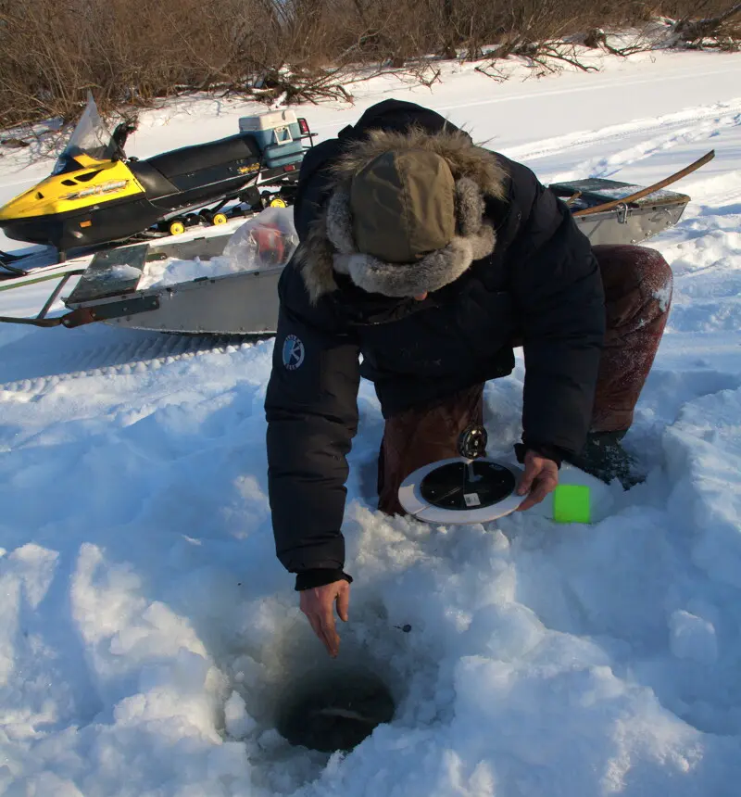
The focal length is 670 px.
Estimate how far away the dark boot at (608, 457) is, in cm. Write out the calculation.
Edges: (572, 462), (643, 480)
Actual size ≈ 22.1 cm
Apparent size = sqrt((643 - 572)^2 + (480 - 462)^2) = 73 px
Depth = focal length * actual size / apparent size = 670 * 22.1 / 73 = 202.8 cm
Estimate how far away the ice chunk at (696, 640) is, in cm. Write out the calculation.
Edges: (690, 612), (690, 660)
Actual size ≈ 10.5 cm
Apparent size = 660 - 612 = 48 px
Depth = focal length * actual size / apparent size = 670 * 10.5 / 48 = 146.6 cm
